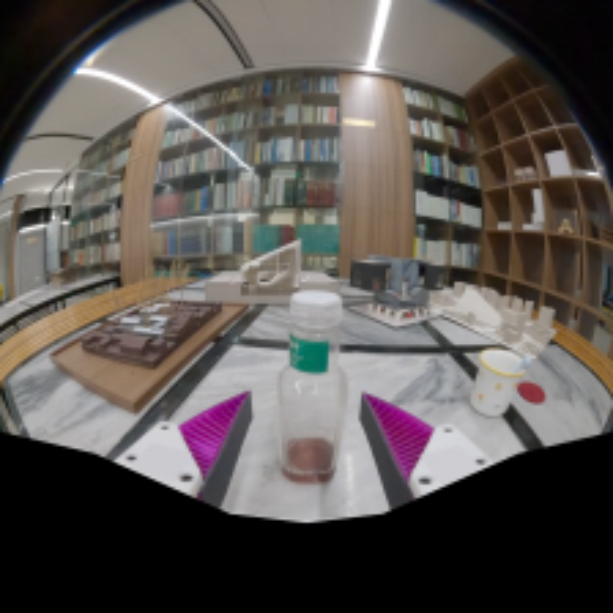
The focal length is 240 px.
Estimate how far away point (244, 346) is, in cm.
56.7
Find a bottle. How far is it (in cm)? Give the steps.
Location: (313, 387)
Endpoints: (280, 385), (346, 385)
Span in pixels = 346 - 280 = 66 px
Actual span ≈ 5.6 cm
Distance = focal length * actual span / span in pixels = 240 * 5.6 / 66 = 20.4 cm
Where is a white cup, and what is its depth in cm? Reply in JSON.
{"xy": [499, 376], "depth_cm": 26.0}
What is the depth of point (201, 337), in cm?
55.1
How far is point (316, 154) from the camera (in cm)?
209.7
